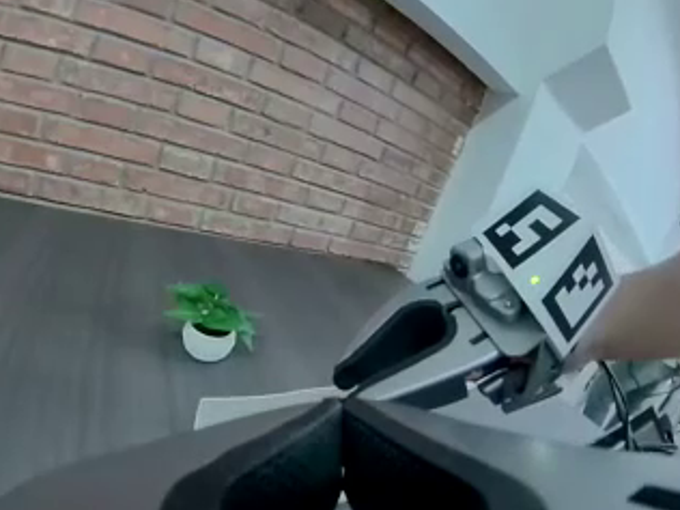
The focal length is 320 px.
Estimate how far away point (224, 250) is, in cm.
70.0
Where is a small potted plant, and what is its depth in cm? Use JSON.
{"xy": [216, 323], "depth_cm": 34.5}
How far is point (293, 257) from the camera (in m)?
0.82
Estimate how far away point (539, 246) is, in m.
0.17
